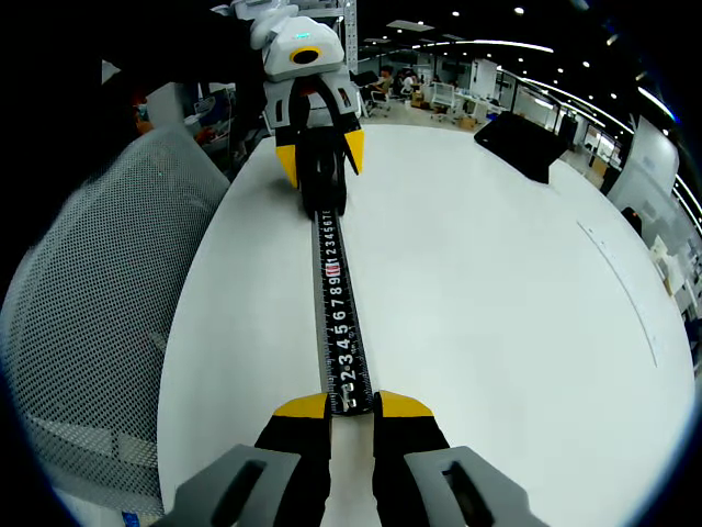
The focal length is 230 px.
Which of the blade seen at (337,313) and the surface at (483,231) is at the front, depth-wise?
The blade seen at (337,313).

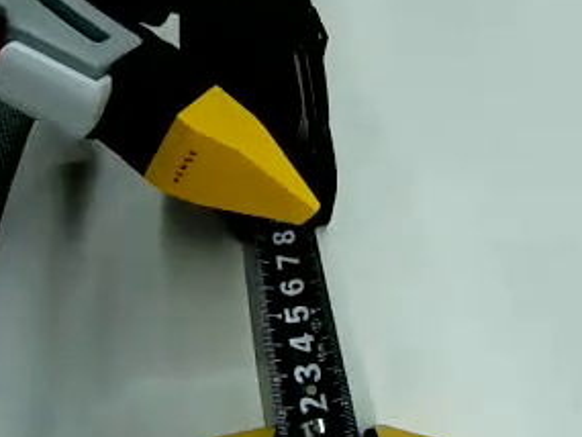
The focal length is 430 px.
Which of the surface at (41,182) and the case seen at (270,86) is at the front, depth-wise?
The case seen at (270,86).

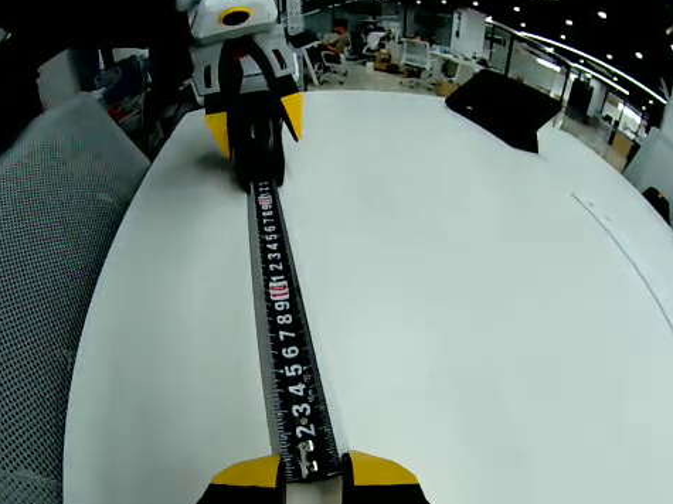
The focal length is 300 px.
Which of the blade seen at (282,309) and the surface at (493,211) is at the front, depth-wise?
The blade seen at (282,309).

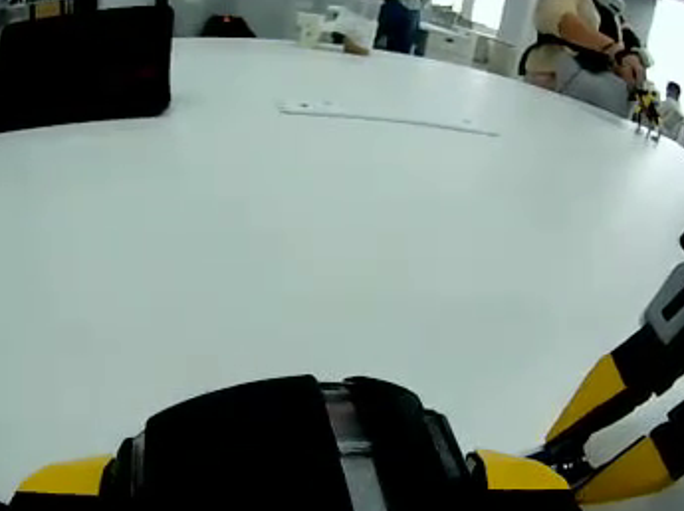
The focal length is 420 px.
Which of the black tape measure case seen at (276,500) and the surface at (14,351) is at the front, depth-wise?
The black tape measure case seen at (276,500).

